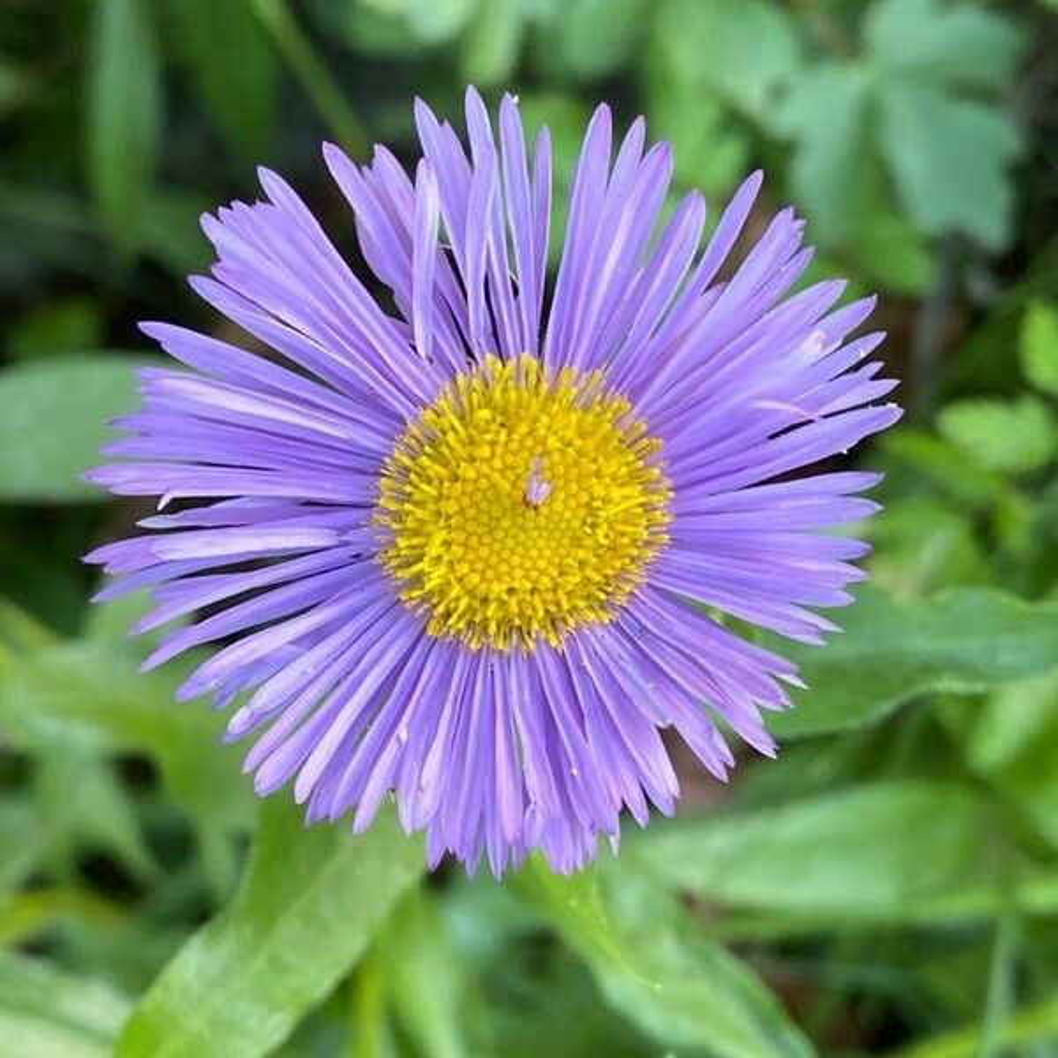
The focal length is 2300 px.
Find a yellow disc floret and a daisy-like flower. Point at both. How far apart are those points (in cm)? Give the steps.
Yellow disc floret: pixel (521, 505), depth ≈ 13.0 cm
Daisy-like flower: pixel (499, 485), depth ≈ 13.1 cm
Offset in the image plane ≈ 0.2 cm
Depth offset = 13.1 - 13.0 = 0.1 cm
Total distance = √(offset in the image plane² + depth offset²) = √(0.2² + 0.1²) = 0.2 cm
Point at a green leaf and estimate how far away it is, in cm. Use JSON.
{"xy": [831, 850], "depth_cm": 15.9}
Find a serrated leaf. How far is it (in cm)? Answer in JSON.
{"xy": [949, 161], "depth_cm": 16.5}
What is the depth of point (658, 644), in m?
0.128
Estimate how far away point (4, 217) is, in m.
0.191
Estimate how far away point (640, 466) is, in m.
0.133
